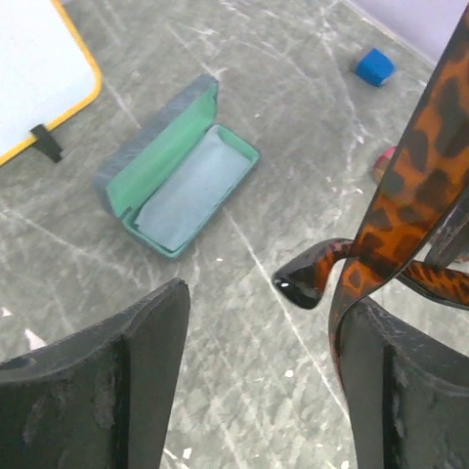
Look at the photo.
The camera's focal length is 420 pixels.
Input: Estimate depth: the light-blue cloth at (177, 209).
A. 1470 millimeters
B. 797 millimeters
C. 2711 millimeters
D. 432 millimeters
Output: D
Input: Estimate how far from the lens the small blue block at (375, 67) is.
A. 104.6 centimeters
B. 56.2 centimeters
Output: B
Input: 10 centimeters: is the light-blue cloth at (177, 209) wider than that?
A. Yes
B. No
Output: B
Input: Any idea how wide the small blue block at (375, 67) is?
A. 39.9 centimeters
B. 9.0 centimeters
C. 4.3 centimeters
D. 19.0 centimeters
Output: C
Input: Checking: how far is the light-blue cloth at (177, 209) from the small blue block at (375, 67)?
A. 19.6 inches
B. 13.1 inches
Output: B
